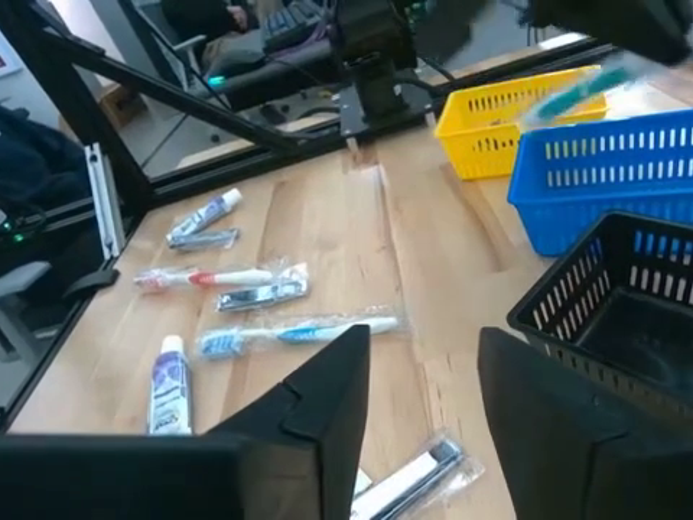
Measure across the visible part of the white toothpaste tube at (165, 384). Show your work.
Physical span ≈ 2.7 cm
Endpoints: (152, 384), (188, 384)
Span in pixels = 188 - 152 = 36 px
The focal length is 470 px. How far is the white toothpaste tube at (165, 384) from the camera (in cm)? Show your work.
Distance = focal length × physical span / span in pixels = 470 × 2.7 / 36 = 35.2 cm
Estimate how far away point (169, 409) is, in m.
0.322
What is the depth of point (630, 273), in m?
0.288
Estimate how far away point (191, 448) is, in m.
0.034
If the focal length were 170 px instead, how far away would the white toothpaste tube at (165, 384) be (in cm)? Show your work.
Distance = focal length × physical span / span in pixels = 170 × 2.7 / 36 = 12.8 cm
